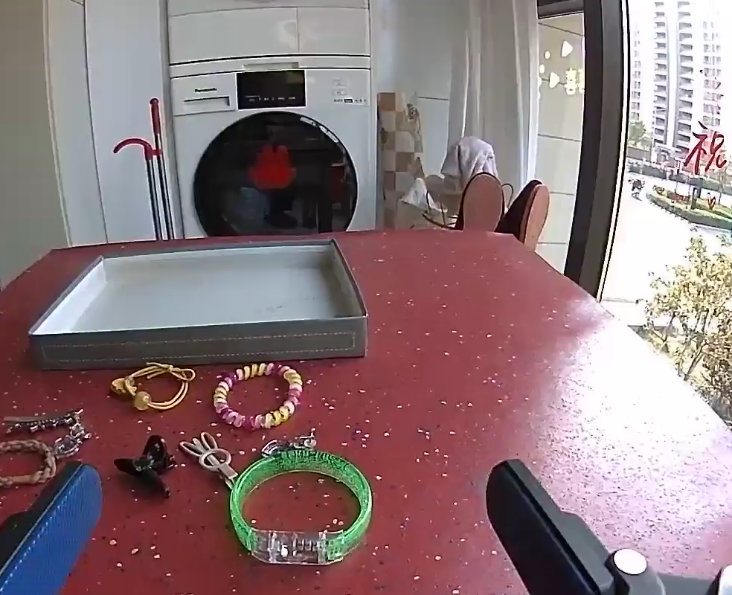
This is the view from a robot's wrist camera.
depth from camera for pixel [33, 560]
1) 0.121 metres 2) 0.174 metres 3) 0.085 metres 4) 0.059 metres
4) 0.059 metres
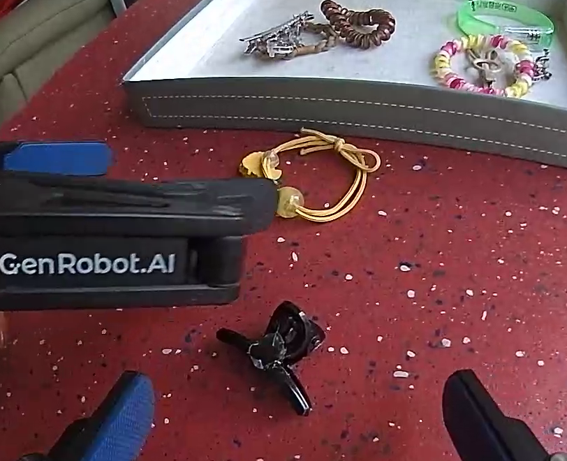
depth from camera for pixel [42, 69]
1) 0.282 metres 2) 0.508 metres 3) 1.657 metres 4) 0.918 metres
4) 0.918 metres
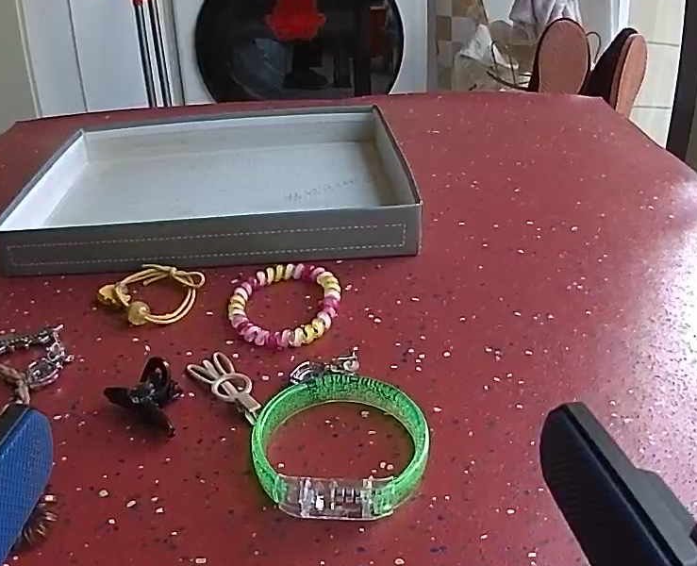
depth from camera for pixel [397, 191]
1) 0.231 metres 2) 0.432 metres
2) 0.432 metres
